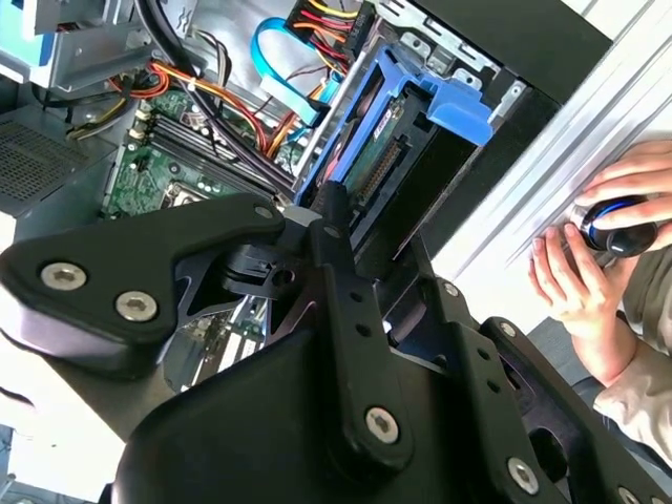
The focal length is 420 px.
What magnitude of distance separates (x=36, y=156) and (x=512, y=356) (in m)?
0.393

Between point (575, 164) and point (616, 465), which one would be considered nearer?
point (616, 465)

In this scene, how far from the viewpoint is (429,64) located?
0.227m

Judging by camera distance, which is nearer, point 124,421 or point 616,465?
point 124,421

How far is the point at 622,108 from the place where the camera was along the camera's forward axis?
38.3 cm

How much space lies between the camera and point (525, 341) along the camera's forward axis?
11.4 cm

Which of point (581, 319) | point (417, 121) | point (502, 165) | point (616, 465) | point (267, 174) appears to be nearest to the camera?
point (616, 465)

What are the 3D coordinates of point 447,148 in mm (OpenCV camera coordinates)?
(33, -30, 123)

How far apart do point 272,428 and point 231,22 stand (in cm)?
37.6

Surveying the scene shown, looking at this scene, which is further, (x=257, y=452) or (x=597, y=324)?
(x=597, y=324)

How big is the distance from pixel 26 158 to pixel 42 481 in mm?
2515

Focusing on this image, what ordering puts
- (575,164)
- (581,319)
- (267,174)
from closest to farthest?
(267,174)
(575,164)
(581,319)

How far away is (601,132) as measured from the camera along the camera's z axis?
15.57 inches

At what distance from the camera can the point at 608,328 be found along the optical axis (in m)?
0.488

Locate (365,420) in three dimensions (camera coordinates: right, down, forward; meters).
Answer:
(0.005, 0.027, 0.064)

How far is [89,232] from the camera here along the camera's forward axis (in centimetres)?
7.7

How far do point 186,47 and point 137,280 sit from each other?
0.358m

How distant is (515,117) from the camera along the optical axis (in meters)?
0.223

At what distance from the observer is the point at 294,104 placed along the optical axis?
0.209 m

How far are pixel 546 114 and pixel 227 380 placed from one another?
0.725ft

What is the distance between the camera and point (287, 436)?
6.4 cm

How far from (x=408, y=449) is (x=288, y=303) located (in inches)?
2.30

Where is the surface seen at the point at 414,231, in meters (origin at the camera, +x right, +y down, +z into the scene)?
(0.026, -0.006, 0.138)
